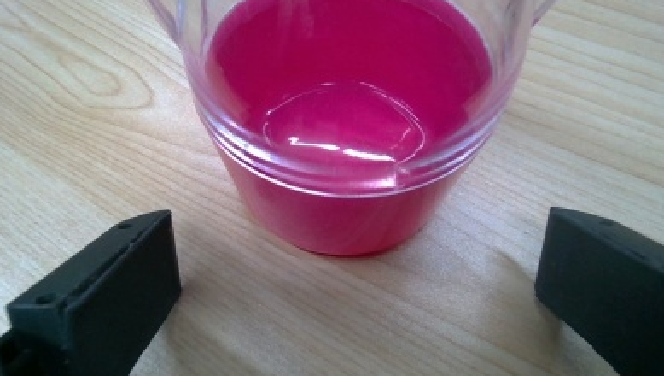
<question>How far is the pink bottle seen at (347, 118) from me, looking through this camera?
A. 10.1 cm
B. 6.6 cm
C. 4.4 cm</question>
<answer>A. 10.1 cm</answer>
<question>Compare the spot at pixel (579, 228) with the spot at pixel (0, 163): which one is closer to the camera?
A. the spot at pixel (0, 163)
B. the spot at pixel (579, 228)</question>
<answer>B. the spot at pixel (579, 228)</answer>
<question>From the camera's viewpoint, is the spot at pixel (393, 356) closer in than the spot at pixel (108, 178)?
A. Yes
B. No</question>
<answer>A. Yes</answer>
